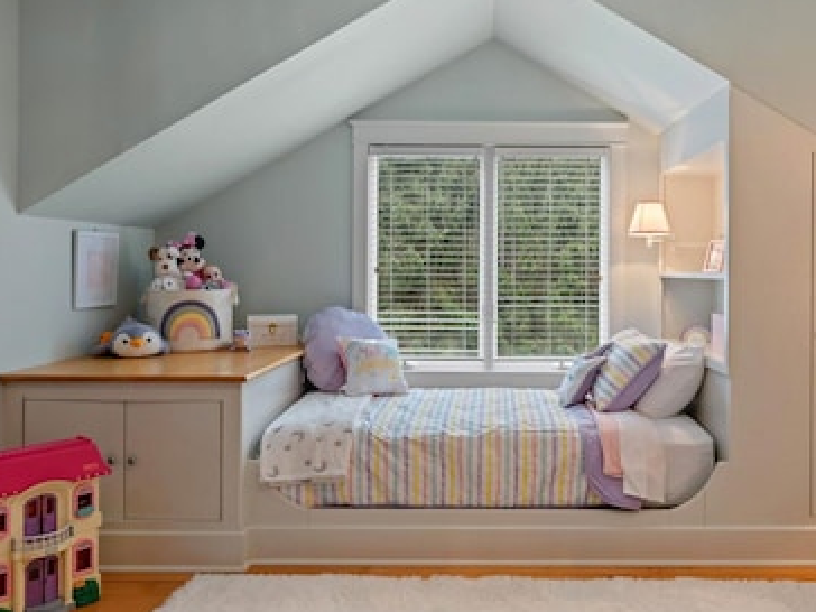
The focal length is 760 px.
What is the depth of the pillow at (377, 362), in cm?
379.5
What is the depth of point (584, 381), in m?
3.533
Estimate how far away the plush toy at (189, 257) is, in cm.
393.6
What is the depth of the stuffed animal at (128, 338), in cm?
357.0
